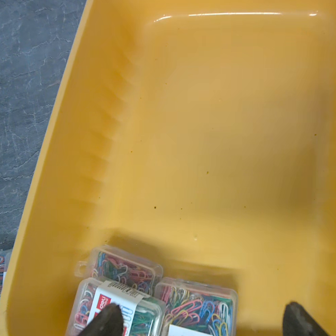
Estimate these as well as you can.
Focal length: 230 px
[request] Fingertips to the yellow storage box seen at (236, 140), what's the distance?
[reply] Approximately 161 millimetres.
